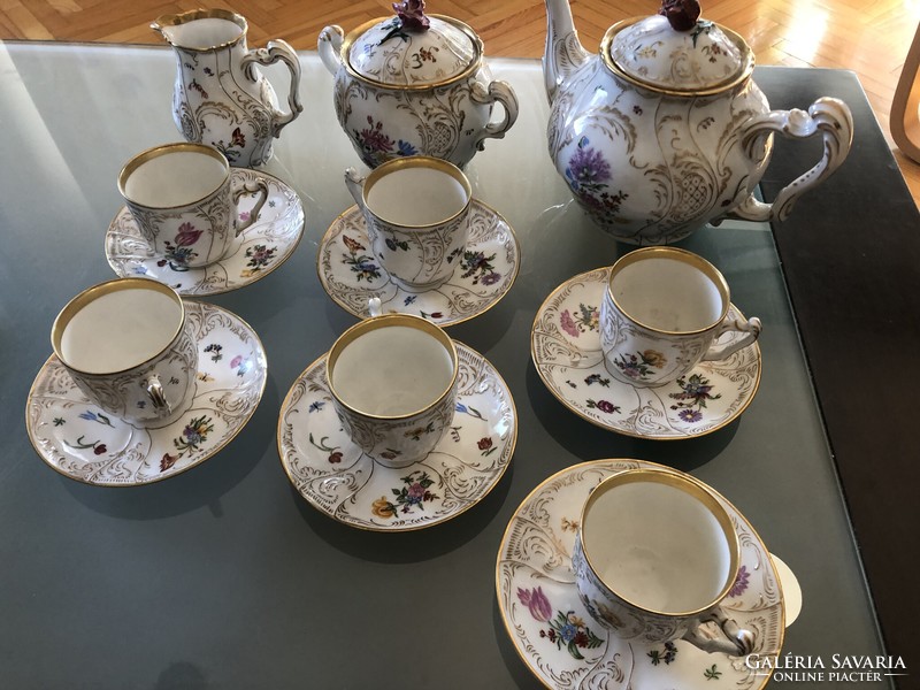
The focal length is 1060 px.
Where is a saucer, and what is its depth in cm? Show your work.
Location: (140, 446)
Edges: (39, 455), (265, 366)
Span in pixels = sqrt((265 - 39)^2 + (455 - 366)^2) = 243 px
Real span: about 12.5 cm
Depth = focal length * real span / span in pixels = 1060 * 12.5 / 243 = 54.5 cm
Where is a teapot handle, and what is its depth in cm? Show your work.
Location: (797, 129)
Edges: (741, 219), (840, 100)
Span in pixels = sqrt((840 - 741)^2 + (219 - 100)^2) = 155 px
Real span: about 7.9 cm
Depth = focal length * real span / span in pixels = 1060 * 7.9 / 155 = 54.0 cm
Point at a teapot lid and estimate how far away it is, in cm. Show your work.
Location: (677, 55)
Edges: (602, 46), (753, 64)
Span in pixels = sqrt((753 - 602)^2 + (64 - 46)^2) = 152 px
Real span: about 7.9 cm
Depth = focal length * real span / span in pixels = 1060 * 7.9 / 152 = 55.1 cm
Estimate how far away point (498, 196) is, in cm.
69.4
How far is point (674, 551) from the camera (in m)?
0.493
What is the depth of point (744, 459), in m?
0.559
